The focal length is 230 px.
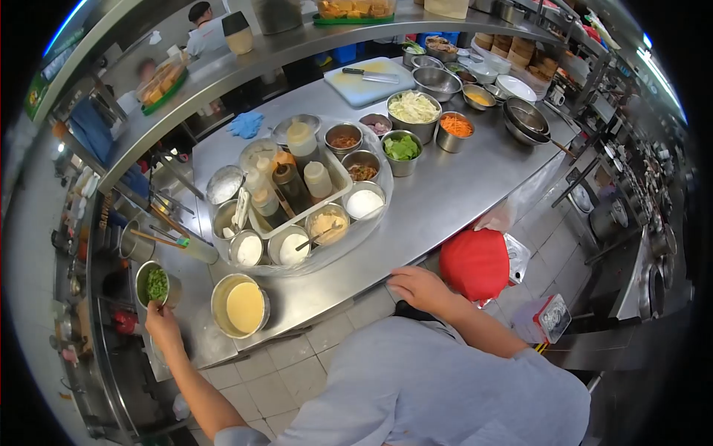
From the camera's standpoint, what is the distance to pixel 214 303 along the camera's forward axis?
0.535 metres

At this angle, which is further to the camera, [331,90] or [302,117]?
[331,90]

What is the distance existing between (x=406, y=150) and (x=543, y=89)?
130.2cm

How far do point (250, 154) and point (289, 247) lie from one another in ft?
1.360

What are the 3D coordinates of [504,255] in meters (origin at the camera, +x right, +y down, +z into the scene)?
(0.805, 0.155, 1.011)

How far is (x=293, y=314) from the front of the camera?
619 mm

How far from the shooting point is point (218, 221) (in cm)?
69.3

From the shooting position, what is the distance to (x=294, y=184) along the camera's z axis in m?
0.591

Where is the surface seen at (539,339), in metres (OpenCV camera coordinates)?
(1.227, 0.740, 0.975)

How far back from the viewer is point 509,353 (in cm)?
29.4

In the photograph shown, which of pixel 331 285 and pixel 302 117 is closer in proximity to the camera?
pixel 331 285

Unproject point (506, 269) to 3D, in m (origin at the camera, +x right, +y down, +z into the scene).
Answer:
(0.797, 0.225, 0.976)

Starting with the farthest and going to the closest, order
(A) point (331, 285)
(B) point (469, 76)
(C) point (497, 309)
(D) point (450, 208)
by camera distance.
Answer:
(C) point (497, 309), (B) point (469, 76), (D) point (450, 208), (A) point (331, 285)

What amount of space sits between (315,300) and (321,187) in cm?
32.8

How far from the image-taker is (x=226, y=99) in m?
1.822

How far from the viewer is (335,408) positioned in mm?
220

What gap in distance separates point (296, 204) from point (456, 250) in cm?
78.2

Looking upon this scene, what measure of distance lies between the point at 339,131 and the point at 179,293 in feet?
2.385

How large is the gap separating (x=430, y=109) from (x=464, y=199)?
0.345m

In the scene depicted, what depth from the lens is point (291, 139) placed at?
54.5cm

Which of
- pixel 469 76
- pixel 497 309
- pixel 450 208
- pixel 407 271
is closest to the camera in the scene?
pixel 407 271

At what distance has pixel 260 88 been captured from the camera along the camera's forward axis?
1.745m

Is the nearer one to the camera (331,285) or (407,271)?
(407,271)
